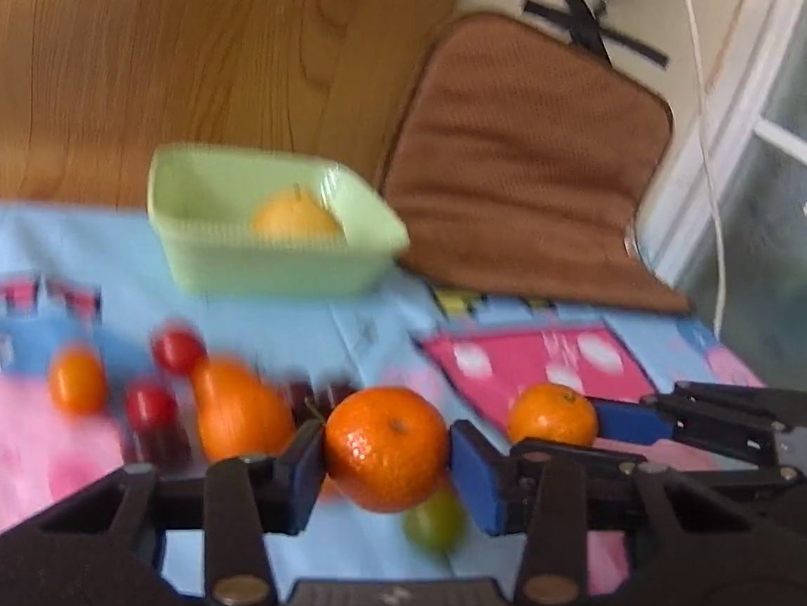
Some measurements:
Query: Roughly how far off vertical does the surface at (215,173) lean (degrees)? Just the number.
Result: 25
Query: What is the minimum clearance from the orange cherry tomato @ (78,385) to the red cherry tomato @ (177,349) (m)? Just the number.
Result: 0.03
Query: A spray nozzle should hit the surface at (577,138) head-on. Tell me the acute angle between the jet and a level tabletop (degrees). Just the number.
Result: 1
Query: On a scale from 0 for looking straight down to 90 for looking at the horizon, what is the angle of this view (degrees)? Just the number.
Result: 60
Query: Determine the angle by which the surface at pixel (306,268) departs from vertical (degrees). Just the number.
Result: 13
